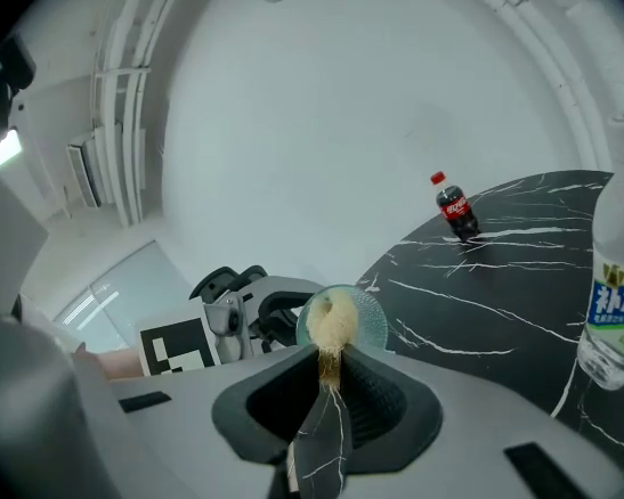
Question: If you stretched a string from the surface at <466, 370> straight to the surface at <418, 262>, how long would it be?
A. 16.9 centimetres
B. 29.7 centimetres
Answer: B. 29.7 centimetres

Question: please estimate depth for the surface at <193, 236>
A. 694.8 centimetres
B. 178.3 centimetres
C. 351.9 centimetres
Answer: B. 178.3 centimetres

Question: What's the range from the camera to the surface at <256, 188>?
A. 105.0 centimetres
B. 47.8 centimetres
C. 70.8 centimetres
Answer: A. 105.0 centimetres

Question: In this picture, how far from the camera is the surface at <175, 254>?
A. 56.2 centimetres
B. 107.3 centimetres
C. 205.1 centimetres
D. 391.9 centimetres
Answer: C. 205.1 centimetres

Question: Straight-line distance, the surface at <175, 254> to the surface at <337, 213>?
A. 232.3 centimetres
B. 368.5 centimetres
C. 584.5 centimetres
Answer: A. 232.3 centimetres

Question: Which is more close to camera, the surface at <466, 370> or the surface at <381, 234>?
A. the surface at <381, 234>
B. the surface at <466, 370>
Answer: B. the surface at <466, 370>

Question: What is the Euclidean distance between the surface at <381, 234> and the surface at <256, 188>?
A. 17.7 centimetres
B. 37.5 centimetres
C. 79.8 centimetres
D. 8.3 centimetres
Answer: C. 79.8 centimetres

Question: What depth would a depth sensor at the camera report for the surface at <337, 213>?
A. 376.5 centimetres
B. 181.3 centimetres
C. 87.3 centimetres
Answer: C. 87.3 centimetres

